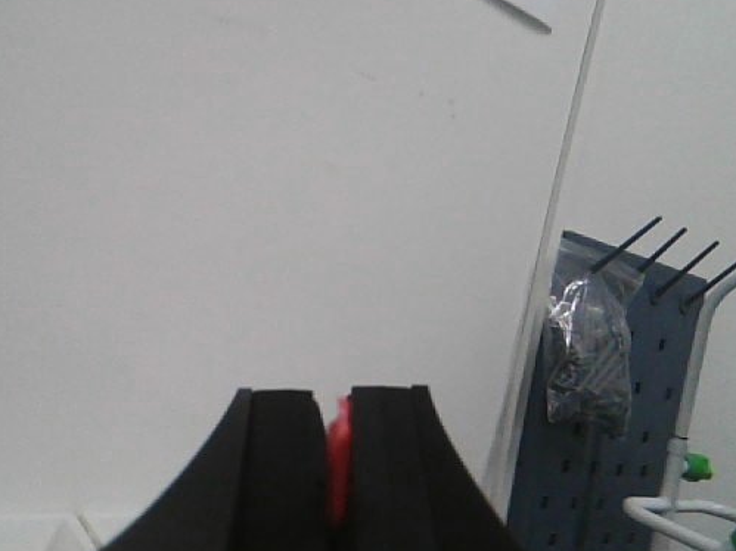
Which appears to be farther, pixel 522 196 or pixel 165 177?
pixel 522 196

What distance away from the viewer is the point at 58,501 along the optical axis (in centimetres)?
70.3

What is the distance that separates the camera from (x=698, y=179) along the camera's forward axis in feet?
4.260

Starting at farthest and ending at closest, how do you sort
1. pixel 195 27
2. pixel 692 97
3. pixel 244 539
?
pixel 692 97
pixel 195 27
pixel 244 539

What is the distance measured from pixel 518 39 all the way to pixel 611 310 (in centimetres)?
42.6

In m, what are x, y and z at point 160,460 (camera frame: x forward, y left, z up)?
(0.763, 0.218, -0.194)

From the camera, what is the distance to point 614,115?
3.737ft

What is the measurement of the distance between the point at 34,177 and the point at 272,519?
647 millimetres

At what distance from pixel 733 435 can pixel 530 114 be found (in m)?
0.839

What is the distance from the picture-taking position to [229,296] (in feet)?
2.586

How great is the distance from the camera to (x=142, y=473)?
0.753m

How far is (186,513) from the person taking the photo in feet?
0.272

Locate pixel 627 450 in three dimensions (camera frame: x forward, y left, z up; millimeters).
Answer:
(1219, -419, -282)

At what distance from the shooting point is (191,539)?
78mm

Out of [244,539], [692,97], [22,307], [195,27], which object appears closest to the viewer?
[244,539]

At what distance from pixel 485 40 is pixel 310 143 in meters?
0.304

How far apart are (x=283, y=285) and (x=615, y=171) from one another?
61.1cm

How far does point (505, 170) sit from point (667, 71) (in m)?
0.392

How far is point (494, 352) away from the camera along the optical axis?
3.472 feet

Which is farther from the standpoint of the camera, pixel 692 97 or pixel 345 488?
pixel 692 97

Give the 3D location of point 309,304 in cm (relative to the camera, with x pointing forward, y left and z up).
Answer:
(85.3, 6.9, -3.4)

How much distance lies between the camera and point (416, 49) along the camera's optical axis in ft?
2.936

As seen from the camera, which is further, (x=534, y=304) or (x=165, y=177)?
(x=534, y=304)
